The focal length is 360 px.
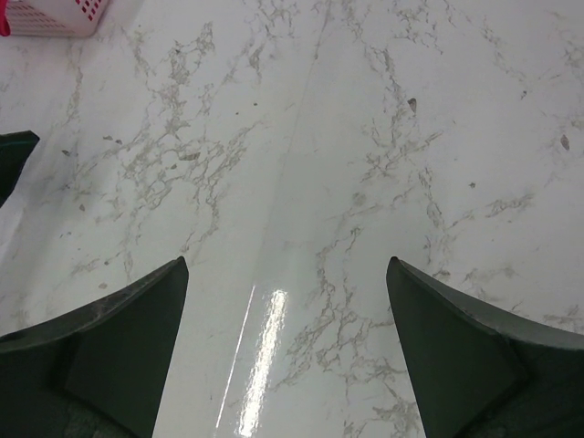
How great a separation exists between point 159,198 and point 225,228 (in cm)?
9.3

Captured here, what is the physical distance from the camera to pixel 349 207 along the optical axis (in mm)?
329

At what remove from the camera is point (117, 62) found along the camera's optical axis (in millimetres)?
474

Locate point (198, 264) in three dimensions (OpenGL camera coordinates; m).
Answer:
(-0.092, -0.044, -0.356)

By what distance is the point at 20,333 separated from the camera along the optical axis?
79mm

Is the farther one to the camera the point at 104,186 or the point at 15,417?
the point at 104,186

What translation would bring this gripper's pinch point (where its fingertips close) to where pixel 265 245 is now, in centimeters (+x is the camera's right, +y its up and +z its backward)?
(-2.2, -0.4, -19.3)

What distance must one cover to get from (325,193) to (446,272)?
12.6 cm

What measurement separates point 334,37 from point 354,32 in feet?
0.072

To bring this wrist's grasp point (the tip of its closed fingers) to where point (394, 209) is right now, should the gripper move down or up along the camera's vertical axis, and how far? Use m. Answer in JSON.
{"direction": "up", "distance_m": 0.030}

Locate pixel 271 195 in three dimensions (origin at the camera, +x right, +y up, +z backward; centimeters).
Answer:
(-1.9, 2.4, -35.4)

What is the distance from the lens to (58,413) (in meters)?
0.068

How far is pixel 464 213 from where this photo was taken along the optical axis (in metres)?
0.299

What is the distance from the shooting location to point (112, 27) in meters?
0.498

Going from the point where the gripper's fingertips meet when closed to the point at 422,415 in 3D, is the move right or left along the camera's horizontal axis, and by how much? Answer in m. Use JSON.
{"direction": "right", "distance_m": 0.044}

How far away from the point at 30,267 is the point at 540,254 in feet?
1.714

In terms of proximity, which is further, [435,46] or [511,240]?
[435,46]

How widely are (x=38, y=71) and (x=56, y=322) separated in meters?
0.585

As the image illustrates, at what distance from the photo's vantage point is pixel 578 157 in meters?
0.287

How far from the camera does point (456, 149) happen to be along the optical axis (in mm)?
317

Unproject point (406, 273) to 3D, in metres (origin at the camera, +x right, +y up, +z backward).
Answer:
(0.041, -0.019, -0.127)

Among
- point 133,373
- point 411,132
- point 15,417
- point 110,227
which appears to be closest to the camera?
point 15,417

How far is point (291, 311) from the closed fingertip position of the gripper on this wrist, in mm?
179

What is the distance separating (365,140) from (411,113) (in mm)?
49

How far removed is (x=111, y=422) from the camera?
0.287 feet

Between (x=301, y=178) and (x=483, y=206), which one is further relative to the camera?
(x=301, y=178)

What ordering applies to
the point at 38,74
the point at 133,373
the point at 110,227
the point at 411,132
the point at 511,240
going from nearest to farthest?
1. the point at 133,373
2. the point at 511,240
3. the point at 411,132
4. the point at 110,227
5. the point at 38,74
